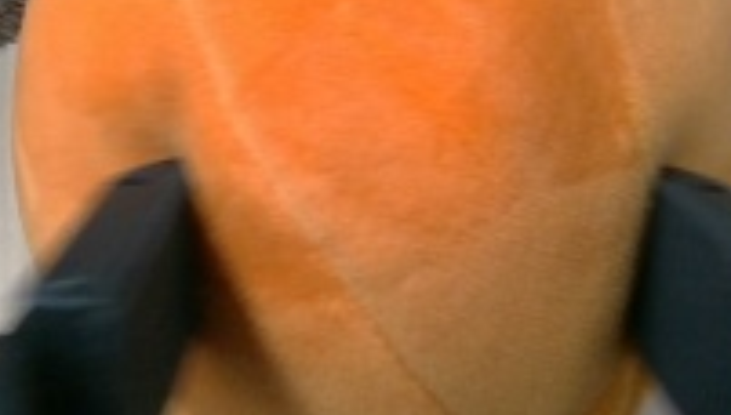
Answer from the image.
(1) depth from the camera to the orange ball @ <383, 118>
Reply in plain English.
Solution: I'd estimate 82 mm.
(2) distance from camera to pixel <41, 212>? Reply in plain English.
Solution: It's roughly 104 mm from the lens.
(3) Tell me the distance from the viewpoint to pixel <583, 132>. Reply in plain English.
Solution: Looks like 86 mm.
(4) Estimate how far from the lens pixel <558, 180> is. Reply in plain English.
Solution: Roughly 85 mm from the viewpoint.
